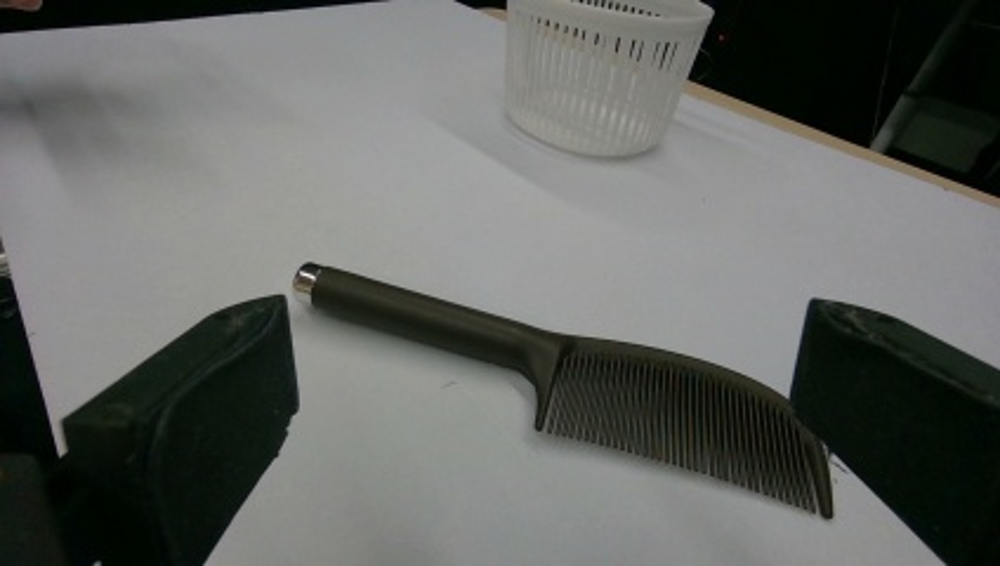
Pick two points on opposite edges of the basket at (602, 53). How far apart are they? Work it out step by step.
True size ≈ 12.4 cm
Opposite edges: (505, 77), (687, 77)
Apparent size = 687 - 505 = 182 px
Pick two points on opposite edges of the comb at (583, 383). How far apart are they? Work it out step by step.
True size ≈ 20.8 cm
Opposite edges: (303, 298), (826, 458)
Apparent size = √((826 - 303)² + (458 - 298)²) = 547 px
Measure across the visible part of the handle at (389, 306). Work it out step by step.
True size ≈ 10.5 cm
Opposite edges: (298, 275), (539, 358)
Apparent size = √((539 - 298)² + (358 - 275)²) = 255 px
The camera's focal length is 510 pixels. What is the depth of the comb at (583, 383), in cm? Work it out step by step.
Depth = focal length · true size / apparent size = 510 · 20.8 / 547 = 19.4 cm
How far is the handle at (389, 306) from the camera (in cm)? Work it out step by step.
Depth = focal length · true size / apparent size = 510 · 10.5 / 255 = 21.0 cm
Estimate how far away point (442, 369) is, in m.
0.208
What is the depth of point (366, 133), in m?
0.363
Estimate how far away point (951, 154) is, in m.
1.297
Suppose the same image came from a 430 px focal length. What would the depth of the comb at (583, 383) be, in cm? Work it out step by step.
Depth = focal length · true size / apparent size = 430 · 20.8 / 547 = 16.4 cm
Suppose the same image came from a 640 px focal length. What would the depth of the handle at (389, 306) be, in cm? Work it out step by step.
Depth = focal length · true size / apparent size = 640 · 10.5 / 255 = 26.4 cm
